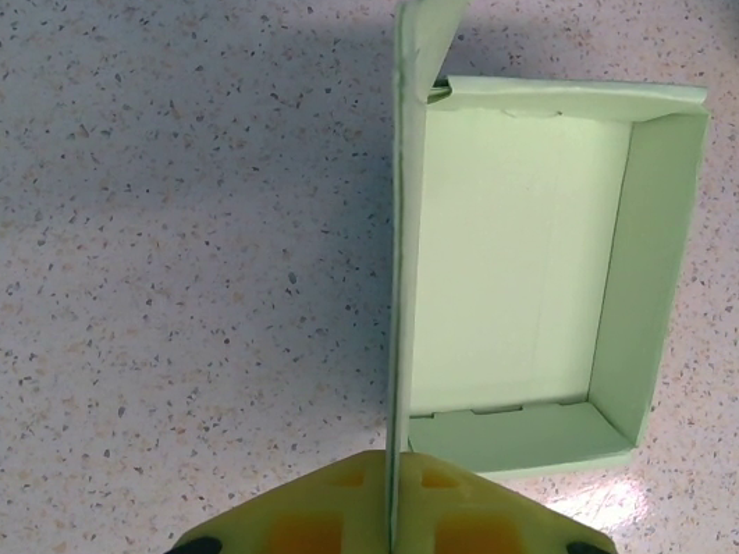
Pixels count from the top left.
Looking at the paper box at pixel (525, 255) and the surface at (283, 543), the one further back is the paper box at pixel (525, 255).
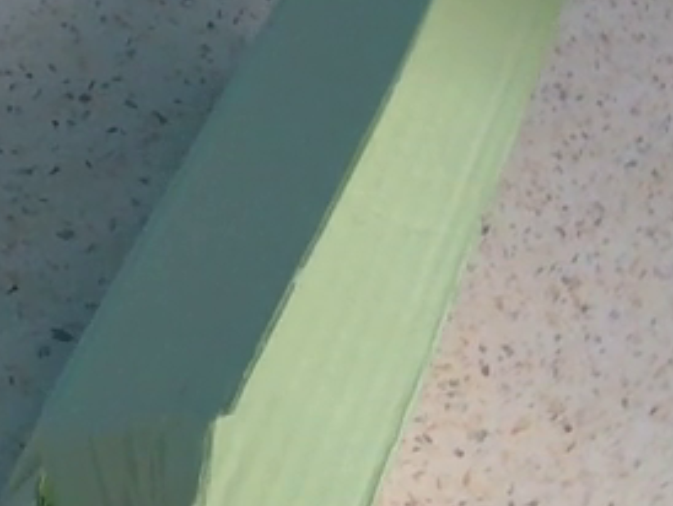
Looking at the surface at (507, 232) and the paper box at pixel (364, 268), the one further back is the surface at (507, 232).
